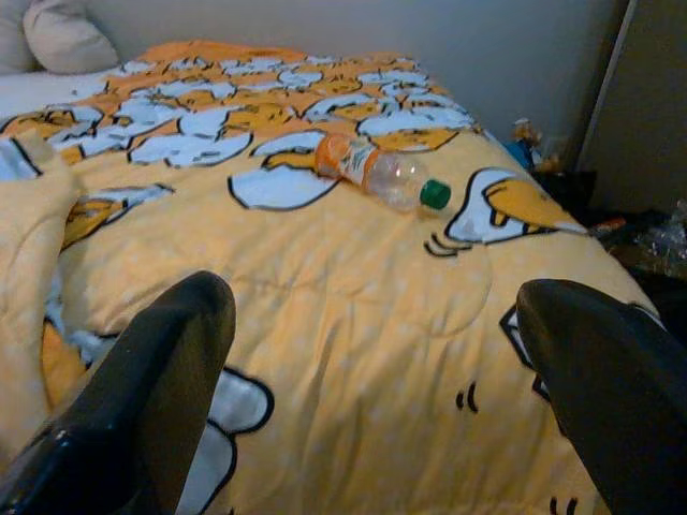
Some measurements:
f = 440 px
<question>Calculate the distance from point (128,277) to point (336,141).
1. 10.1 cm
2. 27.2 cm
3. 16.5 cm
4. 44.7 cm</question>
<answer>2</answer>
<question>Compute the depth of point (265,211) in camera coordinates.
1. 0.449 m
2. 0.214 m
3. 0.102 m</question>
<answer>1</answer>
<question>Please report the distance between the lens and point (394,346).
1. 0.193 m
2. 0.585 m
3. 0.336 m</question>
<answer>3</answer>
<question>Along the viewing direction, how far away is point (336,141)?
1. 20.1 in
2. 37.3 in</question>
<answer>1</answer>
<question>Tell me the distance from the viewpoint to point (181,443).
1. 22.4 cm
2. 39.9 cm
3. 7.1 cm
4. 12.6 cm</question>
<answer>3</answer>
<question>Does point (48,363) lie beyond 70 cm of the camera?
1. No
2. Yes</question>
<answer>1</answer>
